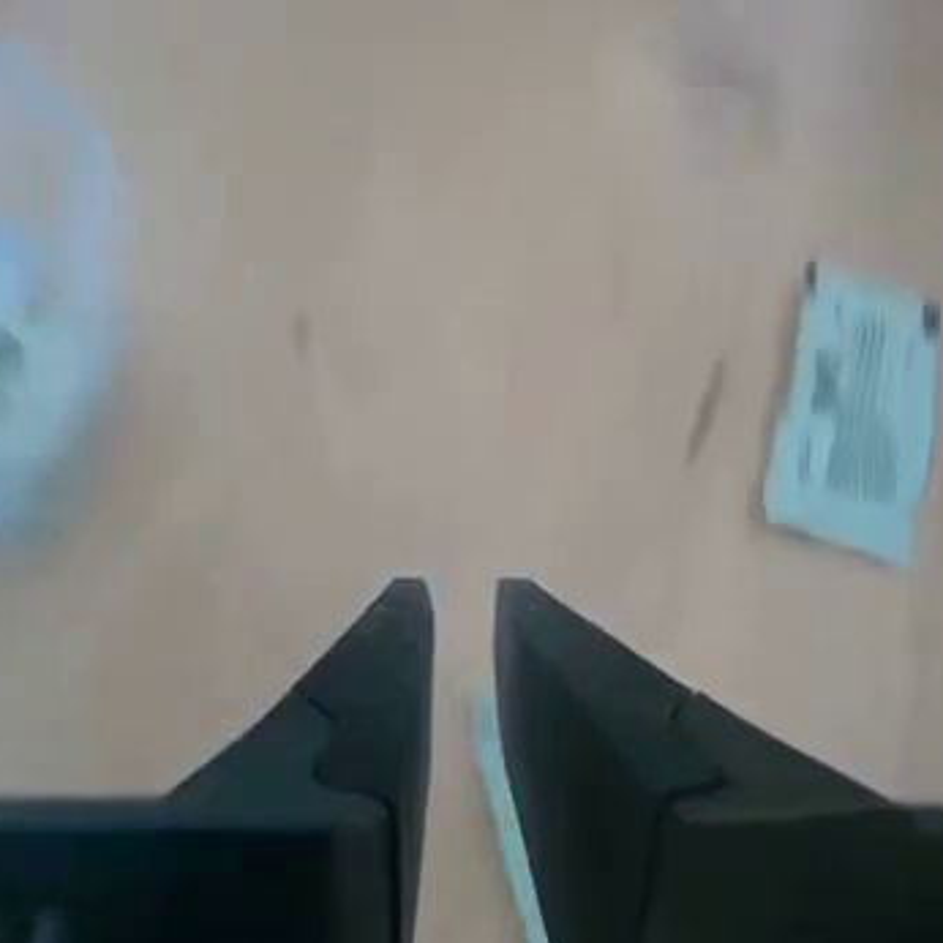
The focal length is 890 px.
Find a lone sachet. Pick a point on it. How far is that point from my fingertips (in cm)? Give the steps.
Where the fingertips would meet: pixel (453, 637), depth ≈ 10.9 cm
Lone sachet: pixel (854, 410), depth ≈ 19.0 cm
Ahead = object depth - fingertip depth = 19.0 - 10.9 = 8.1 cm
Right of the fingertips ≈ 9.5 cm
Down from the fingertips ≈ -3.5 cm
Distance = sqrt(ahead^2 + right^2 + down^2) = sqrt(8.1^2 + 9.5^2 + (-3.5)^2) = 13.0 cm
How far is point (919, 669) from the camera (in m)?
0.174
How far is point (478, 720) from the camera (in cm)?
17.0
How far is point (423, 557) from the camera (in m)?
0.179
